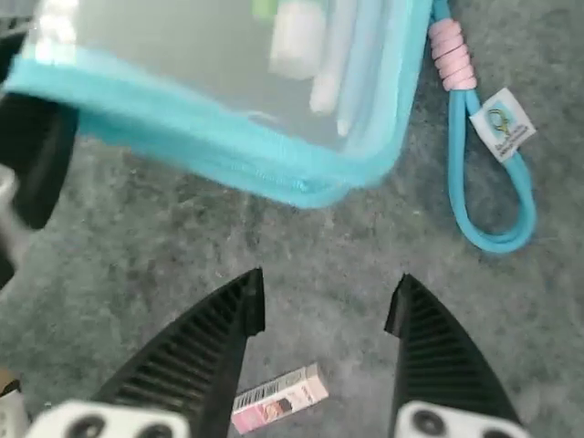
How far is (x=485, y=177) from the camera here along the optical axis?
224mm

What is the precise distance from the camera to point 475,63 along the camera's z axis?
0.212 meters

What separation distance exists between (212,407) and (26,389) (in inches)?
9.34

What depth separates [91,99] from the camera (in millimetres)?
146

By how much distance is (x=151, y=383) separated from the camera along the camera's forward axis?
0.276ft

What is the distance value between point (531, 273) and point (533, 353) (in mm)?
51

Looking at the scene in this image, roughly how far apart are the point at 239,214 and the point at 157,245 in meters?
0.050

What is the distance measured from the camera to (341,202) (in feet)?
0.744

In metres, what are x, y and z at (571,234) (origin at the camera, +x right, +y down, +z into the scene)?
(0.151, 0.008, 0.230)

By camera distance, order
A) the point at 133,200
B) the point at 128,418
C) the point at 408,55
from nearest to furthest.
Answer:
the point at 128,418 → the point at 408,55 → the point at 133,200

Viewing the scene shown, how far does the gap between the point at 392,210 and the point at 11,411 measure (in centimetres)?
25.9

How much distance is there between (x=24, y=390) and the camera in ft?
0.833

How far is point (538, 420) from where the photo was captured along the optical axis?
0.256m

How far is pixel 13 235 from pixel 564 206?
0.254 meters

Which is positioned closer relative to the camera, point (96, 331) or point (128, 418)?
point (128, 418)

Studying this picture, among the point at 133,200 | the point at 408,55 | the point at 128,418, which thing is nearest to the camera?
the point at 128,418

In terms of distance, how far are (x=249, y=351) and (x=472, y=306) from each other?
134 mm

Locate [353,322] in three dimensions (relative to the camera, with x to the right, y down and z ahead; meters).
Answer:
(0.031, 0.061, 0.242)

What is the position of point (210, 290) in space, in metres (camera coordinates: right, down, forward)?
(-0.052, 0.041, 0.239)

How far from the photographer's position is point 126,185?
0.226 m

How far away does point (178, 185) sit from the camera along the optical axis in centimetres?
22.6

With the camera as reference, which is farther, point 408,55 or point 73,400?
point 73,400

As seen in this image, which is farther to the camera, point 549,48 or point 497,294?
point 497,294
